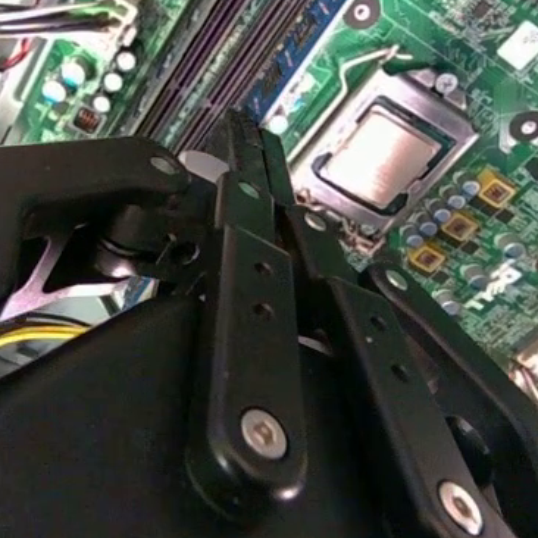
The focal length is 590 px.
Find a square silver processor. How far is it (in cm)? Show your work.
Pixel: (387, 155)
Edge pixels: (355, 194), (406, 124)
Size in the image = sqrt((406 - 355)^2 + (194 - 124)^2) = 87 px
True size: about 3.2 cm
Depth = focal length * true size / size in the image = 590 * 3.2 / 87 = 21.7 cm
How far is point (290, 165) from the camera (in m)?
0.213
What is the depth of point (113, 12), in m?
0.164
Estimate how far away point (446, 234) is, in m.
0.228
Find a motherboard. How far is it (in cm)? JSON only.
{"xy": [440, 15], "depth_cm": 18.5}
